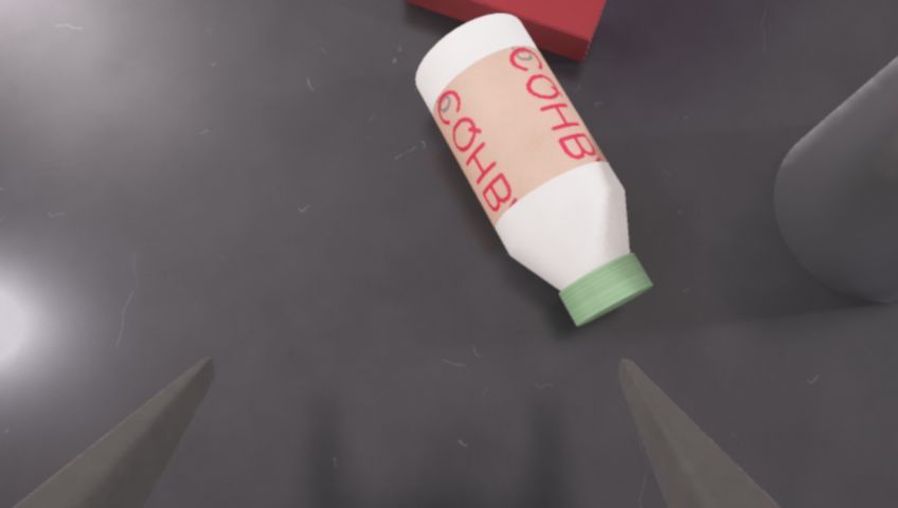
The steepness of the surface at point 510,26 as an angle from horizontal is 36 degrees.
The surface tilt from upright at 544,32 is 1 degree.
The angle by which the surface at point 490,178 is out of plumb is 34 degrees.
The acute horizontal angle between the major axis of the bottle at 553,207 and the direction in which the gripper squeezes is 63 degrees.
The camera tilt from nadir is 15 degrees.
